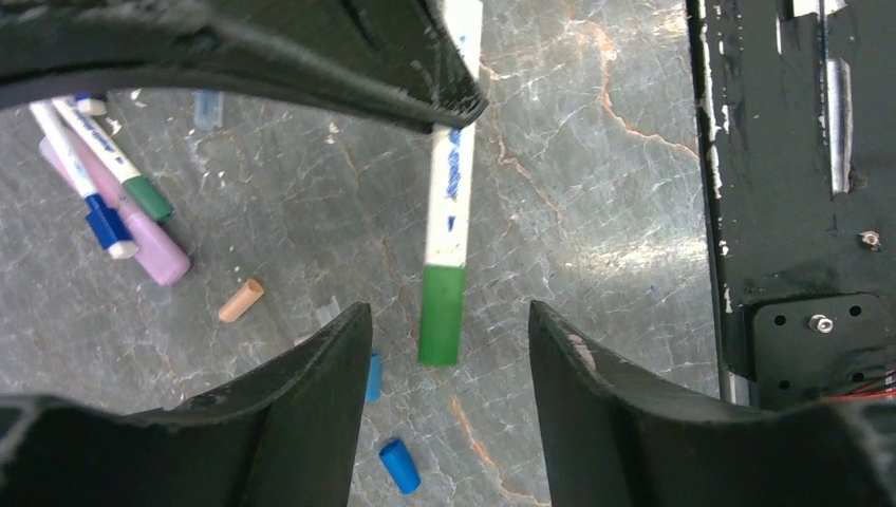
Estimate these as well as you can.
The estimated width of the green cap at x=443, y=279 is 1.2 centimeters.
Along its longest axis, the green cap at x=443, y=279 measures 3.0 centimeters.
